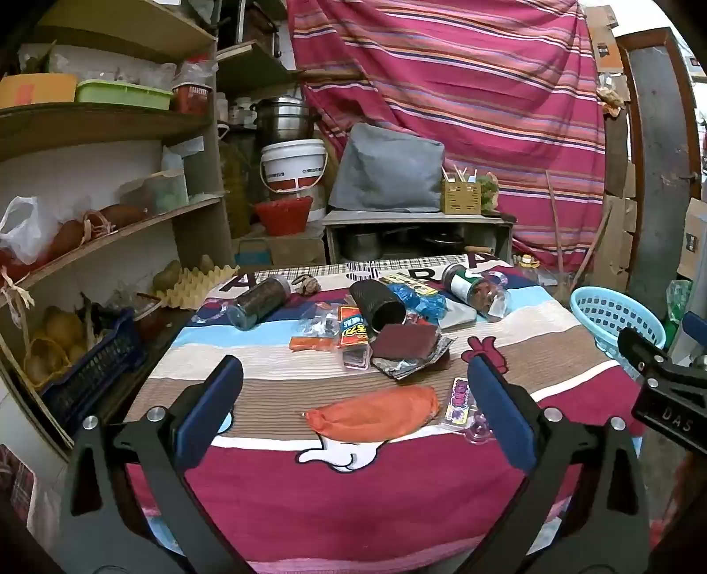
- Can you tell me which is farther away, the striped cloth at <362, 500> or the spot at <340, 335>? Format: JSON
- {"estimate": "spot at <340, 335>"}
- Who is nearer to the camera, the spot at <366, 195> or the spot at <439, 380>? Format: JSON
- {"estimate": "spot at <439, 380>"}
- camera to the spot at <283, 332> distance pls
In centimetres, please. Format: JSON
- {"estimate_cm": 43.8}
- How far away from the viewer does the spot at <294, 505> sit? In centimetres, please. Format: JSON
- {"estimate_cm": 17.4}
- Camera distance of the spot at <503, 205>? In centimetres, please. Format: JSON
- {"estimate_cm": 130.5}
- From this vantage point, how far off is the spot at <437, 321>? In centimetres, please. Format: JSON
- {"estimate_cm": 41.7}
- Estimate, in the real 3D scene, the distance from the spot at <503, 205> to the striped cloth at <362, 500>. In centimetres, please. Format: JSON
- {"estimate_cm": 151.7}
